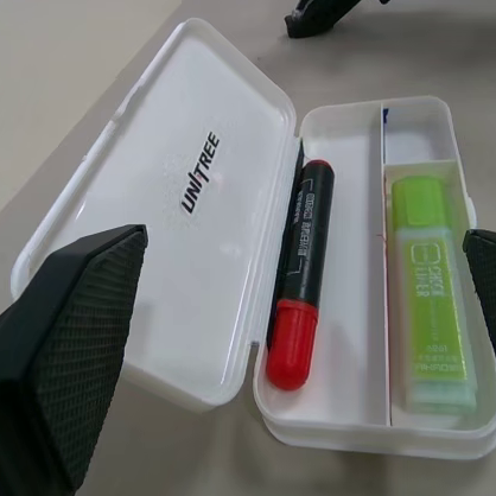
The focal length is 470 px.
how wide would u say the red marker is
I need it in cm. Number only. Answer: 2.1
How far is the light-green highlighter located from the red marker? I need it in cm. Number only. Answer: 5.5
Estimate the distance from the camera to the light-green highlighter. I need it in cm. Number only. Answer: 19.8
